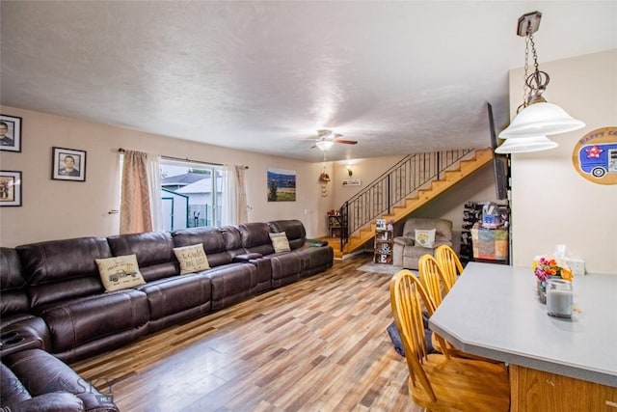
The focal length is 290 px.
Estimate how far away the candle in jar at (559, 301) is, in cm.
122.6
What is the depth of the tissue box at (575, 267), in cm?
195.0
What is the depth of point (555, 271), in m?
1.47
